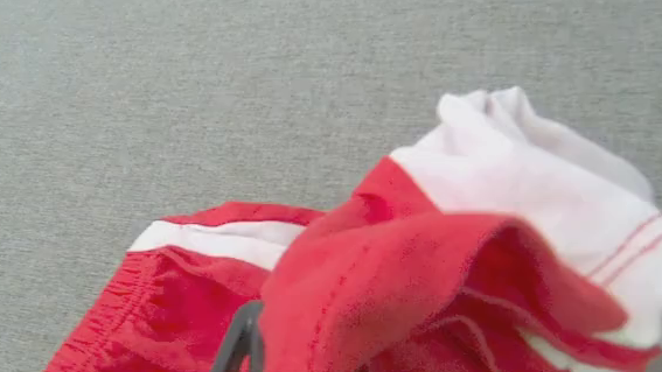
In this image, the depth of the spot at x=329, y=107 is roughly 10 in.
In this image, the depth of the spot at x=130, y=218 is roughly 10 in.
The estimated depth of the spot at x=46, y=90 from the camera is 13 in.
